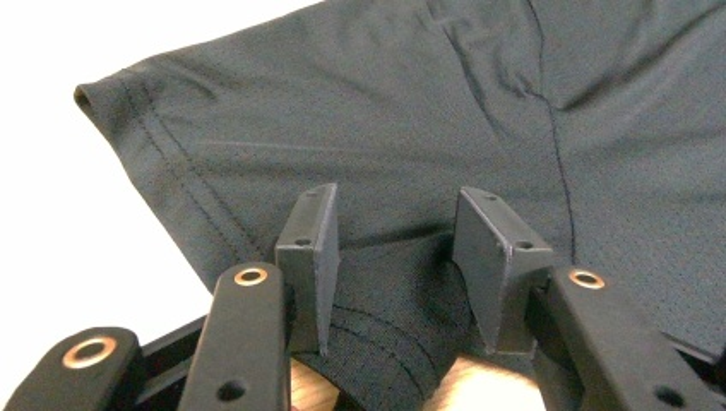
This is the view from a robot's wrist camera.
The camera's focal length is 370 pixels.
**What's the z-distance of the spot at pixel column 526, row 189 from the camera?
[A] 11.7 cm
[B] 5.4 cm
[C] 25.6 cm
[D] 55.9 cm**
[A]

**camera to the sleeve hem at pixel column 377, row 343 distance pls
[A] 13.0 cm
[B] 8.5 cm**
[B]

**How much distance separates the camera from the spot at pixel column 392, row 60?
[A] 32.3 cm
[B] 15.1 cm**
[B]

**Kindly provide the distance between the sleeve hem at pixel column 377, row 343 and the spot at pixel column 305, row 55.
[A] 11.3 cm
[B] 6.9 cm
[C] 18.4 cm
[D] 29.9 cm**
[A]

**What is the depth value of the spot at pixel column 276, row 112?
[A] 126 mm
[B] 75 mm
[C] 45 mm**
[A]

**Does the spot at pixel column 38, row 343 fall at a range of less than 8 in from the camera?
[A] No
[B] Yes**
[B]

